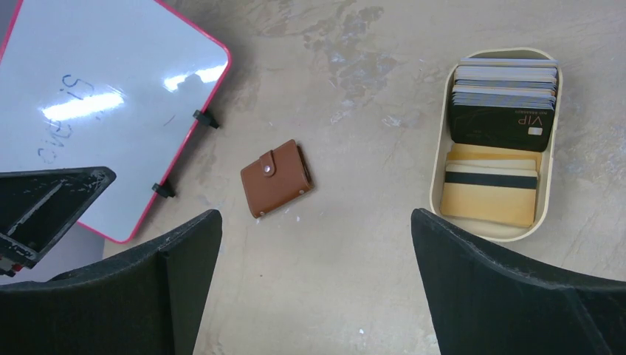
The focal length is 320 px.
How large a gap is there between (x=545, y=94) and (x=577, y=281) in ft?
0.936

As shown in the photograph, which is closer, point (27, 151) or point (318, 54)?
point (318, 54)

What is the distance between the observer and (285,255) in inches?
17.78

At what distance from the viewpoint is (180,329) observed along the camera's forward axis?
0.344ft

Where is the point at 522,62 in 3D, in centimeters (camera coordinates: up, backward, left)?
(11.4, -30.0, -19.2)

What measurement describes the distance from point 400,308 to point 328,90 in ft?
0.987

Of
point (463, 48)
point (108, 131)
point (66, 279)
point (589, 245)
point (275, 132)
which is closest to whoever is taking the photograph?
point (66, 279)

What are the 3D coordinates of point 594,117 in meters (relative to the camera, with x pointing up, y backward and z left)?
(0.063, -0.307, -0.267)

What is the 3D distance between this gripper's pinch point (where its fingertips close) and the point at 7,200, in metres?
0.212

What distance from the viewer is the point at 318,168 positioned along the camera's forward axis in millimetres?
446

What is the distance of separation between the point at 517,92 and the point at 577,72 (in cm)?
8.2

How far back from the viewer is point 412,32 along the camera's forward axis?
0.410 metres

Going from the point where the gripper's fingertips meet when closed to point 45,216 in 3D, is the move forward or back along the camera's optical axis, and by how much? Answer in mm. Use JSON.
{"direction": "forward", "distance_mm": 73}

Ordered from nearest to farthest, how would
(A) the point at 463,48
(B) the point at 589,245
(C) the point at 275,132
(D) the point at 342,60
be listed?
(B) the point at 589,245 → (A) the point at 463,48 → (D) the point at 342,60 → (C) the point at 275,132

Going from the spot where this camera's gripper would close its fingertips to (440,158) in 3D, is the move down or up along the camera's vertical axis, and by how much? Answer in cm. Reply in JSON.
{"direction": "up", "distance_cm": 4.1}

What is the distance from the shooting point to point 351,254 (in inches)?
15.97

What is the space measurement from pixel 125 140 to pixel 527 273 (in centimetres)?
60.6

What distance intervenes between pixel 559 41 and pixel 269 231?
415 mm

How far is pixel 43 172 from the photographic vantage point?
0.727 feet

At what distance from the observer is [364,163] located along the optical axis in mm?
415

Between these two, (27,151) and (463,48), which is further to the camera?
(27,151)

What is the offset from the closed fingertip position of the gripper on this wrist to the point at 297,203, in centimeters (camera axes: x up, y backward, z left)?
(-1.4, -30.4, 2.8)

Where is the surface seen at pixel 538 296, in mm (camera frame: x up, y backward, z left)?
(-23, -64, -44)

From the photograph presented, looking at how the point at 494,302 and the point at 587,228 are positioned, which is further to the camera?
the point at 587,228

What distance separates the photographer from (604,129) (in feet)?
0.991

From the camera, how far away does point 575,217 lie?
0.994ft

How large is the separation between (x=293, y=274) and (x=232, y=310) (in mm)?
123
